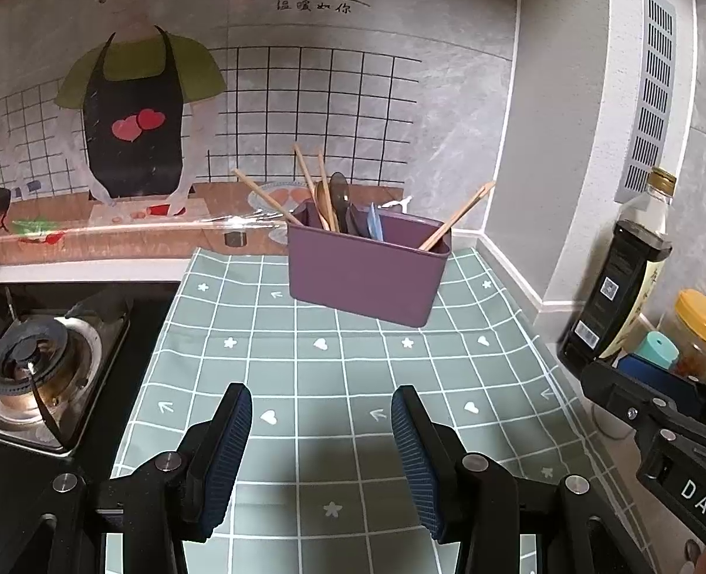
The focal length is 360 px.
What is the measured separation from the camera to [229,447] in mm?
86

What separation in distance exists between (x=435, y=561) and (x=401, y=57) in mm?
546

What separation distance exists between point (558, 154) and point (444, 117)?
17.4 cm

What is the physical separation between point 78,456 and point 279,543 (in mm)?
190

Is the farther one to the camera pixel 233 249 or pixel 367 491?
pixel 233 249

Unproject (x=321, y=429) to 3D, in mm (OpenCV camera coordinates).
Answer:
(-26, 126, 301)

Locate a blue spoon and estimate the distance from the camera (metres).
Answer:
(375, 223), 0.419 metres

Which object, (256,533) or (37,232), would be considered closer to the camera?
(256,533)

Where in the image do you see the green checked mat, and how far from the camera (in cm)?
(318, 370), 36.1 cm

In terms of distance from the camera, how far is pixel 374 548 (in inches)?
8.34

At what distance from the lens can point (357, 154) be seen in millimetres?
482

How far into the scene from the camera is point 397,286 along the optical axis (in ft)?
1.35

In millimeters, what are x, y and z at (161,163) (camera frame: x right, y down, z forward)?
(-269, -180, 442)

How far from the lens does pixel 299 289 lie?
450mm

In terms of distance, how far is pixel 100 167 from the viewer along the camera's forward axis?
1.385ft

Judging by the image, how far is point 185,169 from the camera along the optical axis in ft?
1.49

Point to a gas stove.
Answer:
[30,370]

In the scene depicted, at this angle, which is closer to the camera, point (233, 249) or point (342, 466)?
point (342, 466)

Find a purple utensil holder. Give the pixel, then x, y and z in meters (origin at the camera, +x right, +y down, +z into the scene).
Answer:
[368,277], at (0.018, -0.011, 0.414)

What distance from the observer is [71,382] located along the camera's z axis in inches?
11.02

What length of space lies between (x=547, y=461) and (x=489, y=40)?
52.8cm
